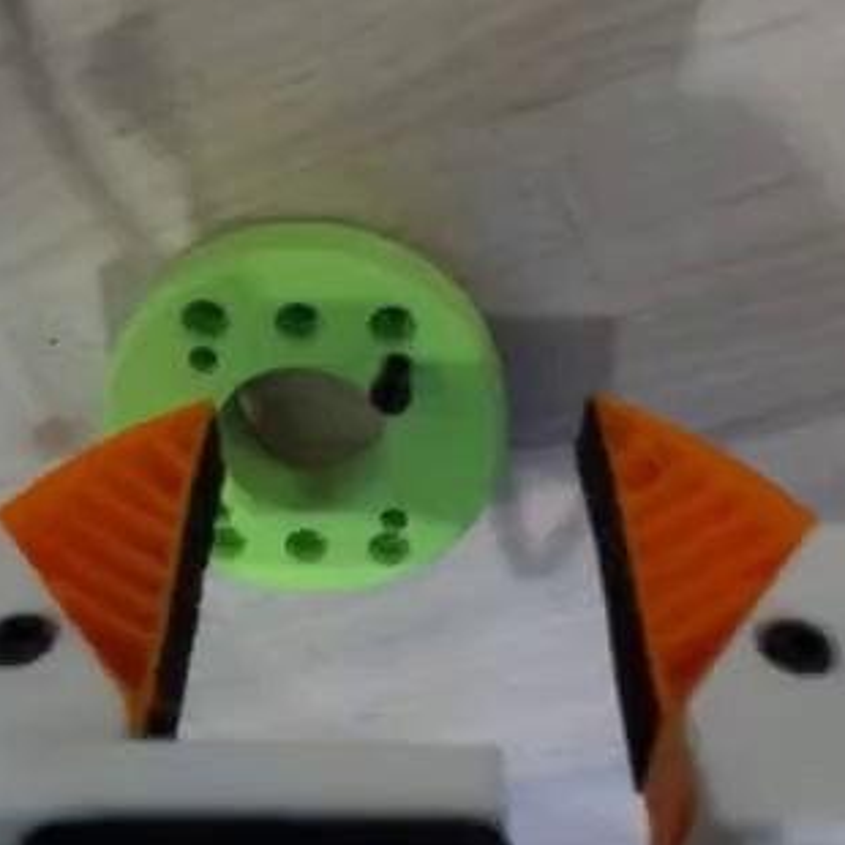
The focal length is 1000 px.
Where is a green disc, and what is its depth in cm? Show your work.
Position in the image: (301, 323)
Endpoints: (196, 249), (440, 553)
Apparent size = √((440 - 196)² + (553 - 249)²) = 390 px
Physical size ≈ 8.7 cm
Depth = focal length · physical size / apparent size = 1000 · 8.7 / 390 = 22.3 cm
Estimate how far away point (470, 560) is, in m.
0.256
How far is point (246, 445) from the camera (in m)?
0.229
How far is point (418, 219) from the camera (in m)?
0.209
